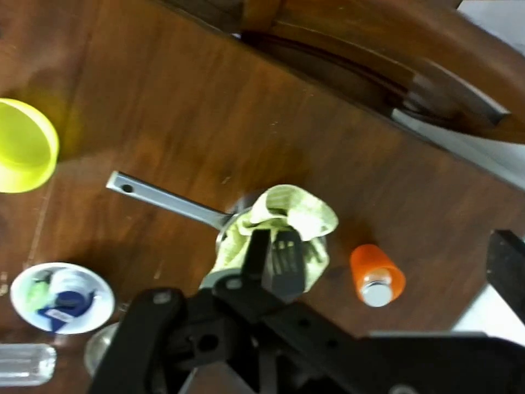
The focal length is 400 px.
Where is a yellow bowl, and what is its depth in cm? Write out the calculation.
Location: (4, 134)
Endpoints: (5, 98), (5, 192)
Size in pixels = 192 - 98 = 94 px
Physical size: about 11.8 cm
Distance from the camera = focal length * physical size / size in pixels = 400 * 11.8 / 94 = 50.2 cm
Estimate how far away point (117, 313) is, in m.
0.682
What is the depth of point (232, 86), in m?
0.544
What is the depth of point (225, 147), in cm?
58.1
